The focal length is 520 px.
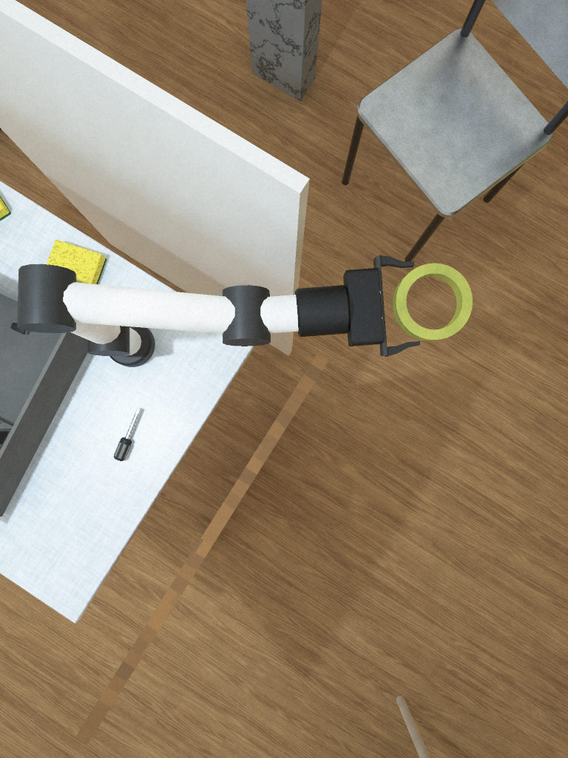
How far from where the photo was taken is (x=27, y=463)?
982 mm

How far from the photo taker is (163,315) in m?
0.67

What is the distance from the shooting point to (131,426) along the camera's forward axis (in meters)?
0.98

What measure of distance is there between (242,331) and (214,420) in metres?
1.25

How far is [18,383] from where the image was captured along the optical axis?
1.00 meters

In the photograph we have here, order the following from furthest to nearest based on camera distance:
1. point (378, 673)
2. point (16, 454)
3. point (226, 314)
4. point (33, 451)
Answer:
point (378, 673) → point (33, 451) → point (16, 454) → point (226, 314)

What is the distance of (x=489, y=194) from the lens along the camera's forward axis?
1.92 meters

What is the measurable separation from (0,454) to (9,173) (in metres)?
1.54

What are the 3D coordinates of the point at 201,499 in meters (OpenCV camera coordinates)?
(-0.295, 0.430, 1.874)

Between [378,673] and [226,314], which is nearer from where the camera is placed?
[226,314]

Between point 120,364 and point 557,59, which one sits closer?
point 120,364

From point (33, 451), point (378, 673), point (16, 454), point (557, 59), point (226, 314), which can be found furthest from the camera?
point (378, 673)

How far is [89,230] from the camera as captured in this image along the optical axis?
196.4cm

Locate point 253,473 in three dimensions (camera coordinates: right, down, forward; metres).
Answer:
(-0.045, 0.138, 0.768)

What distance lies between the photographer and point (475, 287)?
194.4cm

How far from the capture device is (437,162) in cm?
150.8

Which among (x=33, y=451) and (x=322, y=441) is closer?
(x=33, y=451)

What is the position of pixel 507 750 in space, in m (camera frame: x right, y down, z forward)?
(0.767, 1.274, 1.798)

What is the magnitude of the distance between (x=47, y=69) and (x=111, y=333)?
361 mm

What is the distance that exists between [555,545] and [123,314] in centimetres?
180.4

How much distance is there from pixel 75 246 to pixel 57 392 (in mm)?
281

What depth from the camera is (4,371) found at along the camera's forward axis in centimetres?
100.5

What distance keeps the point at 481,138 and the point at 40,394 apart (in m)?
1.37
